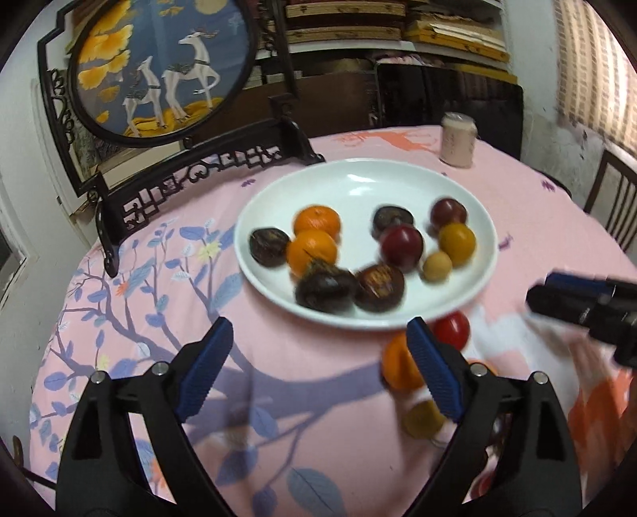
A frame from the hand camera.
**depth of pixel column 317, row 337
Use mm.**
~171 mm

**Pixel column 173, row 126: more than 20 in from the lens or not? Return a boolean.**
false

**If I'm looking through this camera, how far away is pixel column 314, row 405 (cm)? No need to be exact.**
~13 cm

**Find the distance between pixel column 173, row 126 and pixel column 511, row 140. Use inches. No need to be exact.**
~69 in

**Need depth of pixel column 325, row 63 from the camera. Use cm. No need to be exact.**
~89 cm

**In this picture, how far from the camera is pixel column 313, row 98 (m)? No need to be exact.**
~0.92 m

